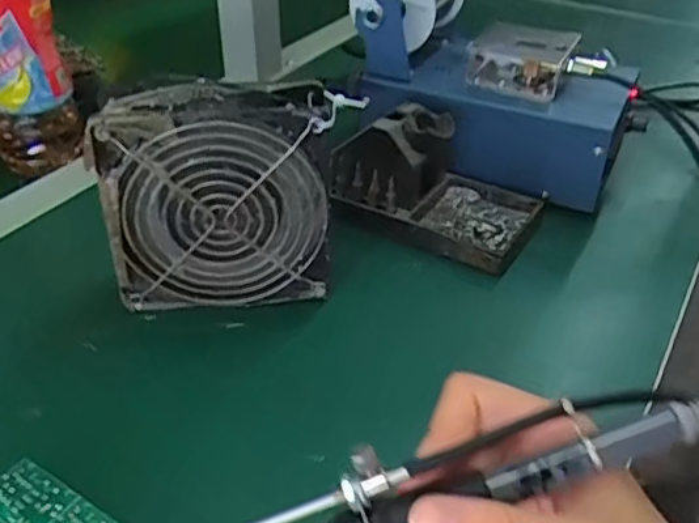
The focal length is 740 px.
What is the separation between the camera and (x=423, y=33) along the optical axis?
540mm

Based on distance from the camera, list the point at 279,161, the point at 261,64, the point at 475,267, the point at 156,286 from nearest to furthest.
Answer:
1. the point at 279,161
2. the point at 156,286
3. the point at 475,267
4. the point at 261,64

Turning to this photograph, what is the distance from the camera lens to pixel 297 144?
0.380 m

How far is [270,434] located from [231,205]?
5.17 inches

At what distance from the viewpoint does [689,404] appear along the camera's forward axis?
24.1 cm

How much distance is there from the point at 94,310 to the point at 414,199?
0.699 feet

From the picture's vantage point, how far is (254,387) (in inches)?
16.44

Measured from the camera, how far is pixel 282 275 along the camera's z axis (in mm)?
423

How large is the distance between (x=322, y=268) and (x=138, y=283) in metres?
0.105

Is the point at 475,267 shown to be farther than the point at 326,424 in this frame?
Yes

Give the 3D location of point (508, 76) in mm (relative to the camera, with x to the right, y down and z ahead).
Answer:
(114, -133, 536)

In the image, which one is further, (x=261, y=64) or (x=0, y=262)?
(x=261, y=64)

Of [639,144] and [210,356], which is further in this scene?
[639,144]

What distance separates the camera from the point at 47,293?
0.445 meters

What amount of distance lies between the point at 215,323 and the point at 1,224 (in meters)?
0.148

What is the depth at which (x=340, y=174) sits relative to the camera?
497 millimetres

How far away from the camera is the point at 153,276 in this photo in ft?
1.362

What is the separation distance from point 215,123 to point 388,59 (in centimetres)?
20.3

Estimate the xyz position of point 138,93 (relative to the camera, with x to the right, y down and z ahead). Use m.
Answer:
(-0.110, -0.088, 0.389)

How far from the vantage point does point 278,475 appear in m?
0.423

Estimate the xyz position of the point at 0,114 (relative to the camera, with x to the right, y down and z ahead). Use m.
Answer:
(-0.256, -0.108, 0.546)

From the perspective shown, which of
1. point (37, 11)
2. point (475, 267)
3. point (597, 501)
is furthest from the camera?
point (37, 11)

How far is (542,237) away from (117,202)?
0.271 metres
